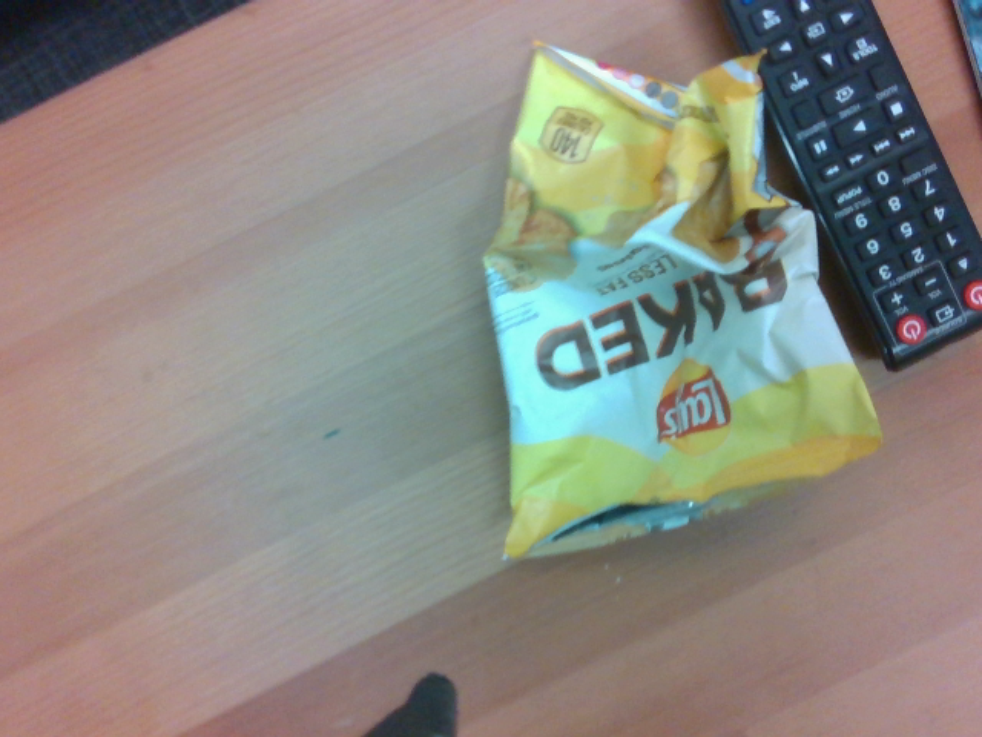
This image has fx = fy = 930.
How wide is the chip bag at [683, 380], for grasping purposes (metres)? 0.097 metres.
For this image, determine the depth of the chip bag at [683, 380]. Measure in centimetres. 28.2 centimetres.
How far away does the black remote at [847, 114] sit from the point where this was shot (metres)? 0.294 metres.
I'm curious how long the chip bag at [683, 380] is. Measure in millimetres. 138 millimetres.
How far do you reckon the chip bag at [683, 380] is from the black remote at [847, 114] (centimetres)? 9.9 centimetres.
